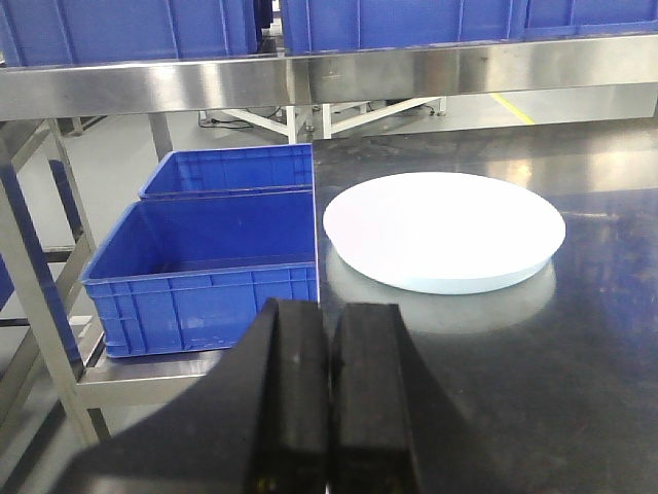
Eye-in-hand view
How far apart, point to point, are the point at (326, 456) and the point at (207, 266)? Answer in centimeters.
roughly 117.8 centimeters
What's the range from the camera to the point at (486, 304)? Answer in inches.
roughly 13.0 inches
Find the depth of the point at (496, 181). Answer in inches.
roughly 17.8 inches
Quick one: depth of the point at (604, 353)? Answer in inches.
roughly 11.2 inches
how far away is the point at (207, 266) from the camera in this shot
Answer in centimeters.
roughly 122.3 centimeters
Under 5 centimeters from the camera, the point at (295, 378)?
no
